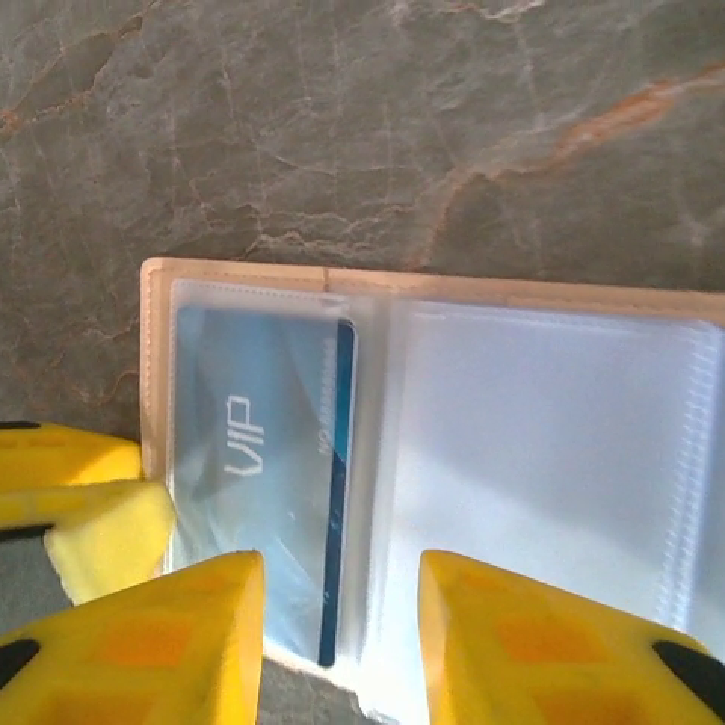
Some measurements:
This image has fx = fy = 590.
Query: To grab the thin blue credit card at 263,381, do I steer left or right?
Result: left
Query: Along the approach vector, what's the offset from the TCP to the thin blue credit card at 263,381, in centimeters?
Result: 5.9
